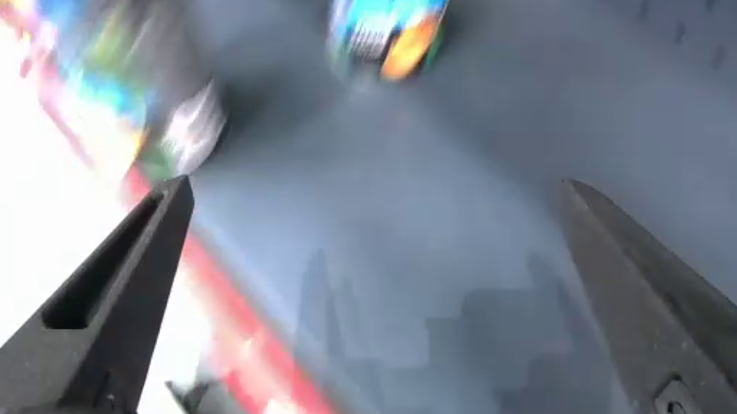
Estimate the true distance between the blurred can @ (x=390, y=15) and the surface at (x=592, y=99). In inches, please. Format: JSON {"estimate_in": 5.0}
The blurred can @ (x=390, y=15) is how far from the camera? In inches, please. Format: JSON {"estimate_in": 9.4}
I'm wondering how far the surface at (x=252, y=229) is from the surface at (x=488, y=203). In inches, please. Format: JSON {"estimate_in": 4.6}
